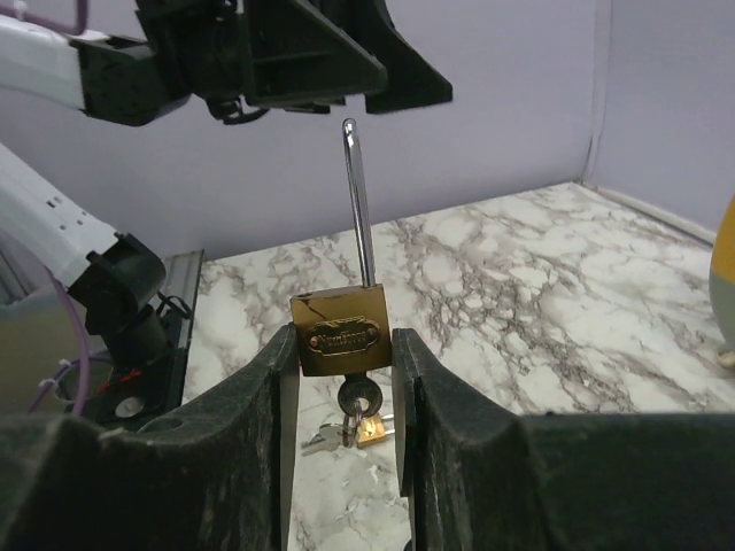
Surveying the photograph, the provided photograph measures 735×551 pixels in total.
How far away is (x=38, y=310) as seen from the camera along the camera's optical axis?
68.8 centimetres

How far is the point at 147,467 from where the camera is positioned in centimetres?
3.2

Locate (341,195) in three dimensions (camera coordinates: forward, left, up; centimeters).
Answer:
(80.8, 5.0, 14.6)

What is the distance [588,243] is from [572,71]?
13.62 inches

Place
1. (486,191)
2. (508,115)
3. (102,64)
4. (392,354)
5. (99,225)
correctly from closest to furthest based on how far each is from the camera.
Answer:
(392,354) < (102,64) < (99,225) < (508,115) < (486,191)

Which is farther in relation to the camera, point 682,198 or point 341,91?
point 682,198

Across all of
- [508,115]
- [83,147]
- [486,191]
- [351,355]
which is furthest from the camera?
[486,191]

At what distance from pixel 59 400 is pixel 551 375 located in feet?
1.76

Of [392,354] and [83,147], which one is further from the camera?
[83,147]

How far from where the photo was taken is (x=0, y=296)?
2.363 ft

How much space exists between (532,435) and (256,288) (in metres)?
0.66

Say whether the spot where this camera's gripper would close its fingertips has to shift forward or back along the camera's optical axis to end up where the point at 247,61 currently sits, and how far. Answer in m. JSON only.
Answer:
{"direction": "forward", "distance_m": 0.115}

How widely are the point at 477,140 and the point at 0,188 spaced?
0.69m

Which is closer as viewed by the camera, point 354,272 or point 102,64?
point 102,64

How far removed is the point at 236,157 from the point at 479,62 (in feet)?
1.43

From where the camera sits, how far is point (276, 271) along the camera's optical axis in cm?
70.6

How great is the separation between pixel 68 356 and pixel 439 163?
2.126 ft

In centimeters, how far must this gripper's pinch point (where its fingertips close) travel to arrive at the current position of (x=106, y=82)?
32.9

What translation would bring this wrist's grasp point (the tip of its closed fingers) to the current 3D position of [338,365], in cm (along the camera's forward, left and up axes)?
(-4.4, 0.1, -0.2)

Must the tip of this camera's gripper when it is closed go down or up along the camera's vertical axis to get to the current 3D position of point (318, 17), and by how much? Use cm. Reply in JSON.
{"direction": "up", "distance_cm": 16.3}

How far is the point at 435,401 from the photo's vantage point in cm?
8.0

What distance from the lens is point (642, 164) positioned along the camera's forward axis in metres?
0.75

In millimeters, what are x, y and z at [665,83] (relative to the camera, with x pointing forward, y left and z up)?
(670, -444, 292)

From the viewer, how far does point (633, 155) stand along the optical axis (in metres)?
0.77

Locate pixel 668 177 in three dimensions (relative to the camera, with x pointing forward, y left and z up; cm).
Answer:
(70.4, -47.1, 15.8)

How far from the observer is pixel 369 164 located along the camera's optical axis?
793 millimetres

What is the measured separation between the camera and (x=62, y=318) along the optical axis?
0.66 metres
